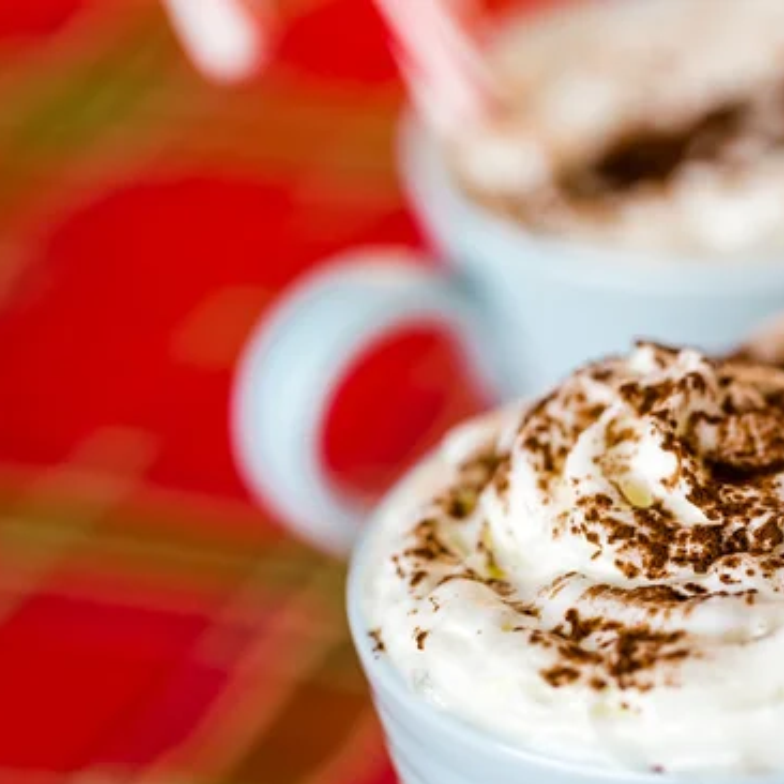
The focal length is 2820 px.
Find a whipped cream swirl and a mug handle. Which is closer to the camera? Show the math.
Whipped cream swirl: pixel (757, 555), depth ≈ 27.7 cm
Mug handle: pixel (318, 371), depth ≈ 37.2 cm
Comparison: 27.7 < 37.2
Closer to the camera: whipped cream swirl
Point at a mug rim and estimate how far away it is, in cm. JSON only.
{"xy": [772, 778], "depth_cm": 25.7}
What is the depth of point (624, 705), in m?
0.261
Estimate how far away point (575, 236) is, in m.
0.381
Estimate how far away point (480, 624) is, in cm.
27.3
